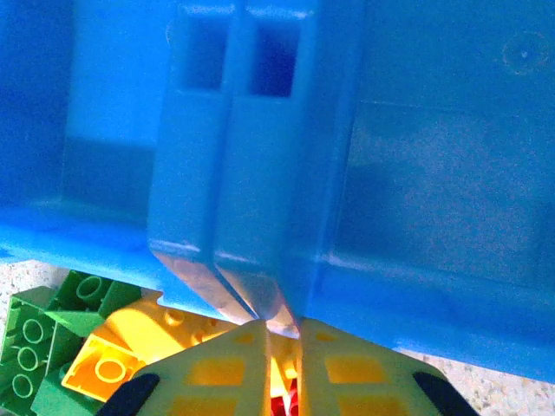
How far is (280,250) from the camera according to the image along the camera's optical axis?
62mm

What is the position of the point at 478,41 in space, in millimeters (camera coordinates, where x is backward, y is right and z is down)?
(-135, 80, -69)

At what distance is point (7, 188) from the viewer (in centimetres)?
16.0

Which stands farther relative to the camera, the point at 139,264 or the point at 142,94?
the point at 142,94

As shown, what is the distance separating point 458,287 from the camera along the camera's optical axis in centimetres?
13.7

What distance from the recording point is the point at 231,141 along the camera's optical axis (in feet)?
0.20

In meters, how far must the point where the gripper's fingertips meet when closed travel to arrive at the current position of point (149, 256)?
0.06

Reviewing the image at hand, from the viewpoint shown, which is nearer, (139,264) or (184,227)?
(184,227)

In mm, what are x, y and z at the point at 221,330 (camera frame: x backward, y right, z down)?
(-151, -26, 53)

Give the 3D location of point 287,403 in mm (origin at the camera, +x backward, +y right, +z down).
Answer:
(-140, 4, 80)

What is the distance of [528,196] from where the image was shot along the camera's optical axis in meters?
0.13

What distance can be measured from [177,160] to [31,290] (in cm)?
17.7

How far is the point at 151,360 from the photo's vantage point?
0.15 meters

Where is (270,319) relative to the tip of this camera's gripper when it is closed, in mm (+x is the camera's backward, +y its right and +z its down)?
(-4, -4, -4)

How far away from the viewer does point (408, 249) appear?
0.15 meters

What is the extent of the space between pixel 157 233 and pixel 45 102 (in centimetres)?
15.5

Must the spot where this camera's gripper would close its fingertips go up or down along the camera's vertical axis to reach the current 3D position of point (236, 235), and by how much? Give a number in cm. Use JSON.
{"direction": "up", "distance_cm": 3.0}

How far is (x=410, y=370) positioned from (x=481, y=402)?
0.397 feet

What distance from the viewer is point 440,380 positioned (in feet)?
0.20

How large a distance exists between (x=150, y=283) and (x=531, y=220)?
0.487 feet

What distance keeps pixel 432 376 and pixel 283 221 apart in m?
0.04

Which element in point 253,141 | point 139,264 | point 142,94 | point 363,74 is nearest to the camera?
point 253,141

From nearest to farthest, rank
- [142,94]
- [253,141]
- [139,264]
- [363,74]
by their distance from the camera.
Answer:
[253,141] < [139,264] < [363,74] < [142,94]

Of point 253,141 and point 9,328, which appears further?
point 9,328

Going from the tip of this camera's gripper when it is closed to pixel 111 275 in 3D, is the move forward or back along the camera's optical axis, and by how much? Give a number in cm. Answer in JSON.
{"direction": "forward", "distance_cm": 2.9}

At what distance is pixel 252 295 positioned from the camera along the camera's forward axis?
0.251 ft

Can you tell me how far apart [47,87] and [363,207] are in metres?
0.17
